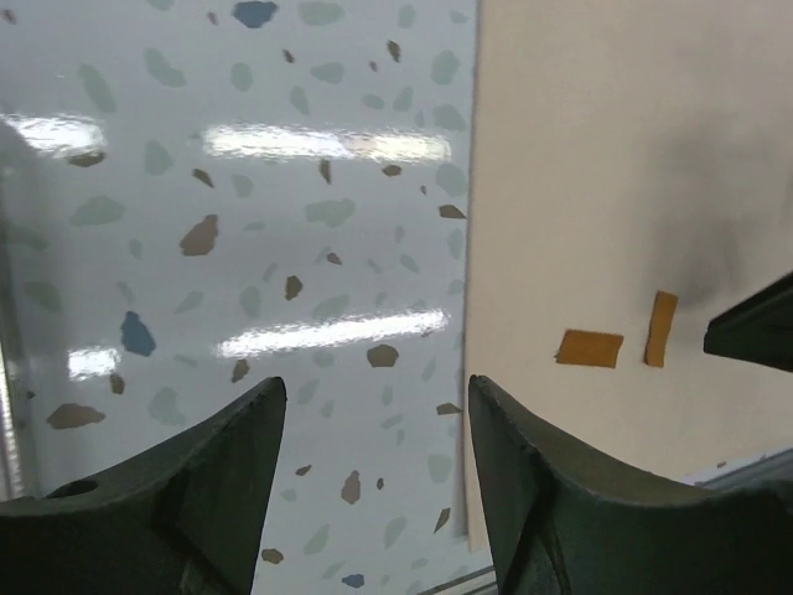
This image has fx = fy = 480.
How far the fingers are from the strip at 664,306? 295 millimeters
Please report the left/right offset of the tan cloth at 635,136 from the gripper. 163 millimeters right
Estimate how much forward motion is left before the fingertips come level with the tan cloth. 211 millimeters
